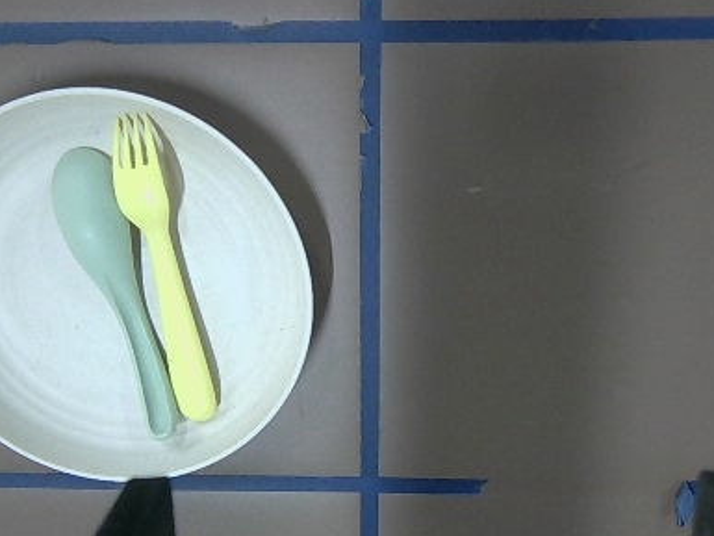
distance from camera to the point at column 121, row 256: 421 millimeters.
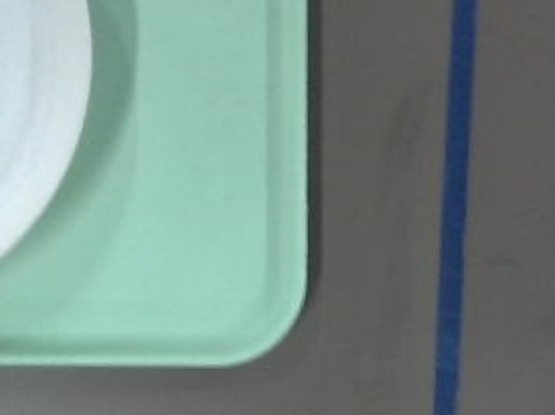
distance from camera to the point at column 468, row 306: 378 millimeters.
